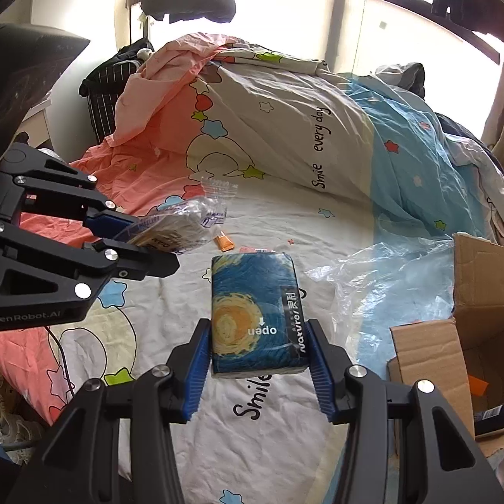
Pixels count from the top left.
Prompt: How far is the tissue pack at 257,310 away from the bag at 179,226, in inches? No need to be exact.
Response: That's roughly 2 in.

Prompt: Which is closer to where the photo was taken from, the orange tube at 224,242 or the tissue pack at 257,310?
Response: Pretty sure it's the tissue pack.

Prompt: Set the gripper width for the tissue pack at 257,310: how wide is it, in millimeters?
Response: I'd put it at 44 mm.

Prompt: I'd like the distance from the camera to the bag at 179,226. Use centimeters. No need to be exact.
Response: Depth: 12 cm.

